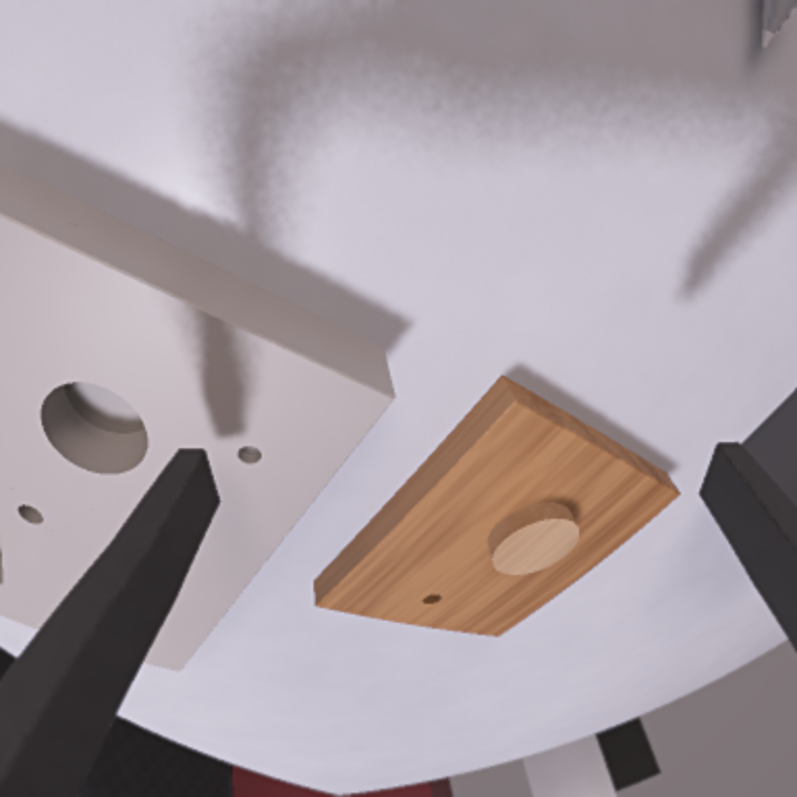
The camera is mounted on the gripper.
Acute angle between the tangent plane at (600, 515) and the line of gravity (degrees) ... 90
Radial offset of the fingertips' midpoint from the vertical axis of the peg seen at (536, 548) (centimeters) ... 8.2
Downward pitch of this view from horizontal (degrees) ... 52
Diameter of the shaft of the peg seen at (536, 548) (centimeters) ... 3.4
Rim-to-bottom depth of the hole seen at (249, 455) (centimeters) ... 0.4
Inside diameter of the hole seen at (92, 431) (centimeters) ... 3.0
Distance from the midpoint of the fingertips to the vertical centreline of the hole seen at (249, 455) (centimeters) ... 5.0
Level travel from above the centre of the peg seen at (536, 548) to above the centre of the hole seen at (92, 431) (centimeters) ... 14.7
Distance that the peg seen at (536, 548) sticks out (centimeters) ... 0.8
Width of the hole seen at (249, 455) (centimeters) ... 0.6
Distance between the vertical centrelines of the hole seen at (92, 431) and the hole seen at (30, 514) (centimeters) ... 4.9
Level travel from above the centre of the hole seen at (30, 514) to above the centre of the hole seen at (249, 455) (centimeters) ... 8.0
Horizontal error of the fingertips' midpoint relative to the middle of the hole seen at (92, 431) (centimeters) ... 8.8
